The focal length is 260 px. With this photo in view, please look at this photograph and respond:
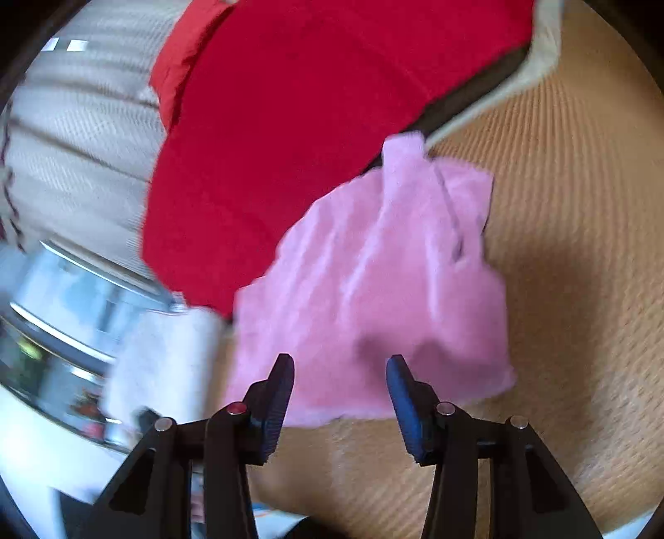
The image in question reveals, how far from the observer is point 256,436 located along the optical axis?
6.3cm

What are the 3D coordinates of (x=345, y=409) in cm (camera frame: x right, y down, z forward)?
(0.6, 8.1, 16.2)

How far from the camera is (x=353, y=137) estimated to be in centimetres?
34.7

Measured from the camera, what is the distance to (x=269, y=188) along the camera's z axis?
458 millimetres

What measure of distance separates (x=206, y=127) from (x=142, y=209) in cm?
72.7

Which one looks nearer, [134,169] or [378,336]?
[378,336]

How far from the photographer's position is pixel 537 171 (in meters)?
0.113

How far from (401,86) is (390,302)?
32.3 cm

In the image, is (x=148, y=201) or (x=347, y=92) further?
(x=148, y=201)

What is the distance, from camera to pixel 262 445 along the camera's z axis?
0.060 meters

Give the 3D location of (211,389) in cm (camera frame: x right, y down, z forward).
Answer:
(-33.6, 26.4, 59.2)

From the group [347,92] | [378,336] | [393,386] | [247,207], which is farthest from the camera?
[247,207]

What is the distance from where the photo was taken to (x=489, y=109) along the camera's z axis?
164 millimetres

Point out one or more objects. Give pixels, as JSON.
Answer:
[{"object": "white quilted cushion", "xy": [83, 152]}]

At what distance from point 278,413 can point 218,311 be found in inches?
28.77

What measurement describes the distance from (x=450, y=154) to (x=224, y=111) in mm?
458

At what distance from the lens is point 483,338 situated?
113 millimetres

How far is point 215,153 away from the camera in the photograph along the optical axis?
1.507ft
